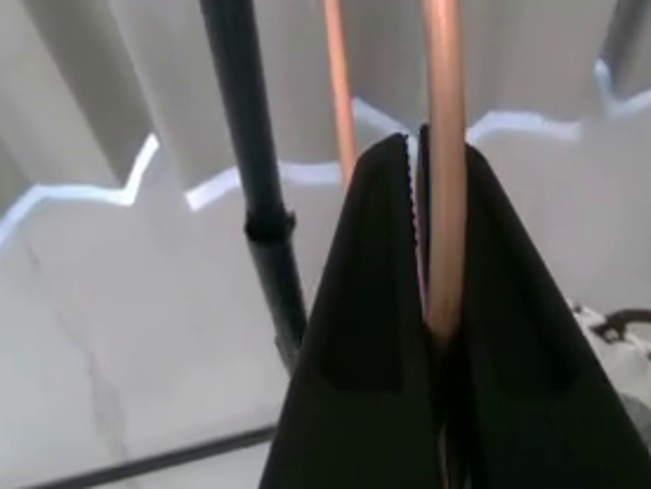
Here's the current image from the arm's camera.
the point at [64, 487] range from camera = 1.09 metres.
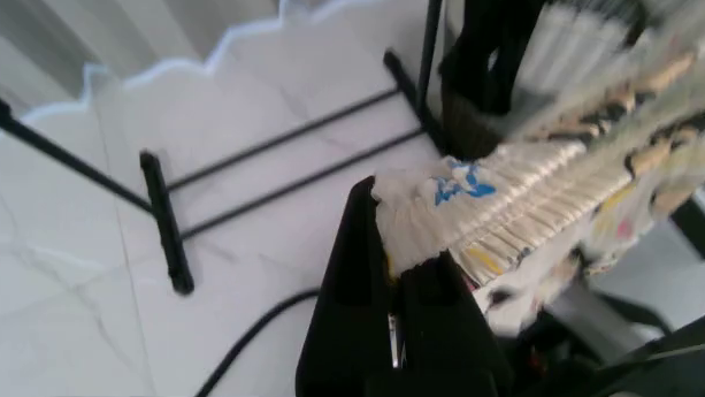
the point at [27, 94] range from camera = 1.03 metres.
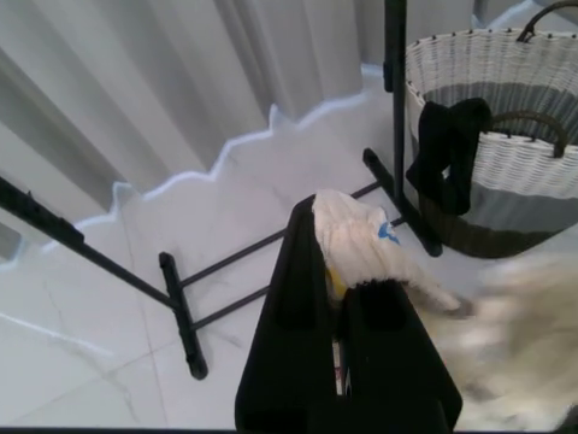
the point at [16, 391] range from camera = 1.11 metres.
